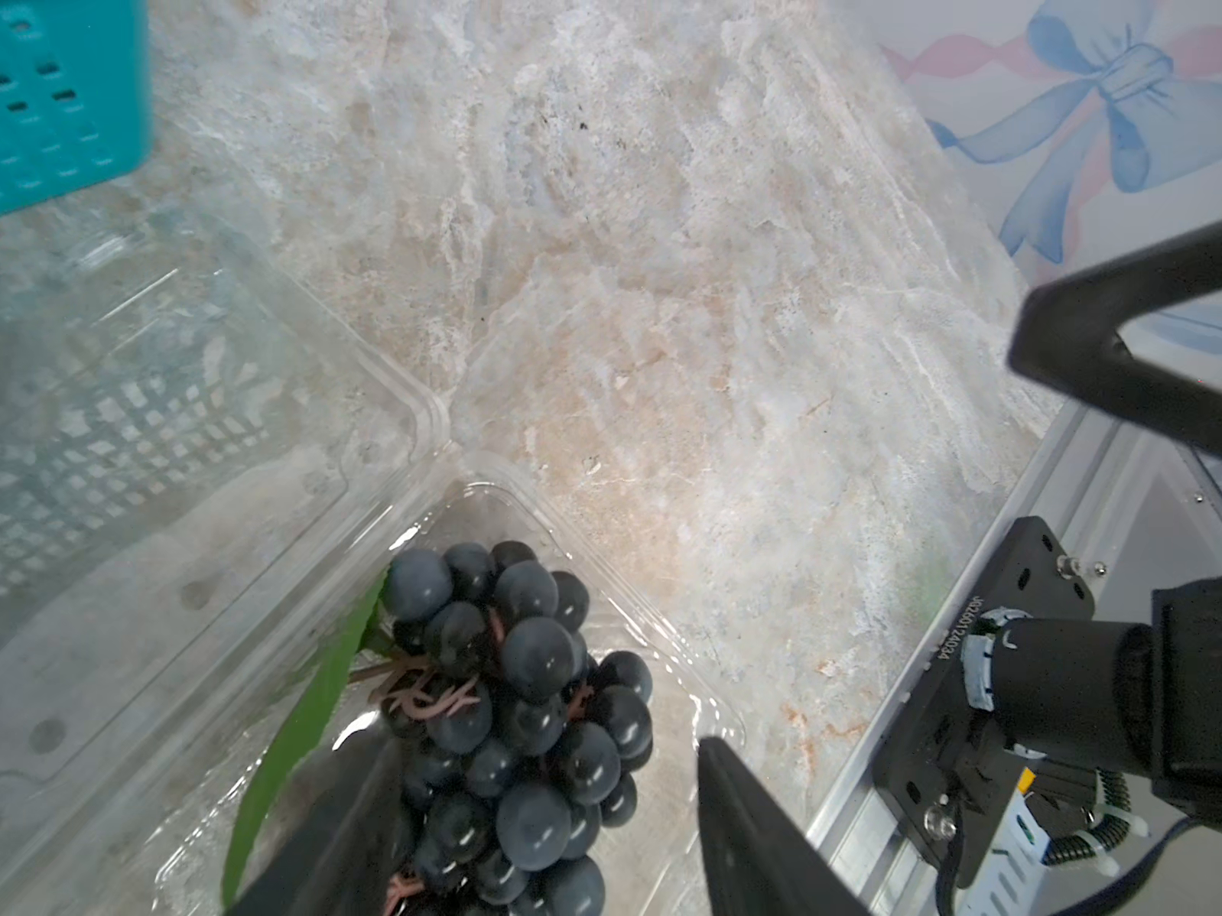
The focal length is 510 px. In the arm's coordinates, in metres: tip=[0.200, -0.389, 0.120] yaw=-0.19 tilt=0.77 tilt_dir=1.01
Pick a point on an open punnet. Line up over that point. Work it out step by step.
Open punnet: at (495, 507)
Going straight down, the gripper lands at: (456, 678)
Offset right in the picture ≈ 0.013 m
Offset up in the picture ≈ 0.061 m
Picture right, in the arm's axes = (cos(yaw), sin(yaw)) = (cos(-0.19), sin(-0.19)) = (0.982, -0.189)
Picture up, in the arm's axes = (-sin(yaw), cos(yaw)) = (0.189, 0.982)
Move = offset right × picture right + offset up × picture up = 0.013 × (0.982, -0.189) + 0.061 × (0.189, 0.982) = (0.024, 0.057) m
New position = tip + move = (0.200, -0.389) + (0.024, 0.057) = (0.224, -0.332) m
Distance to move = √(0.024² + 0.057²) = 0.062 m
Lined up to begin with (within 0.02 m)? 0.062 ≥ 0.02, so no
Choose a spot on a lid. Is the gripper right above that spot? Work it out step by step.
Lid: at (65, 475)
Going straight down, the gripper lands at: (456, 678)
Offset right in the picture ≈ -0.128 m
Offset up in the picture ≈ 0.064 m
Picture right, in the arm's axes = (cos(yaw), sin(yaw)) = (cos(-0.19), sin(-0.19)) = (0.982, -0.189)
Picture up, in the arm's axes = (-sin(yaw), cos(yaw)) = (0.189, 0.982)
Move = offset right × picture right + offset up × picture up = -0.128 × (0.982, -0.189) + 0.064 × (0.189, 0.982) = (-0.114, 0.087) m
New position = tip + move = (0.200, -0.389) + (-0.114, 0.087) = (0.086, -0.302) m
Distance to move = √((-0.114)² + 0.087²) = 0.143 m
Lined up (within 0.02 m)? 0.143 ≥ 0.02, so no
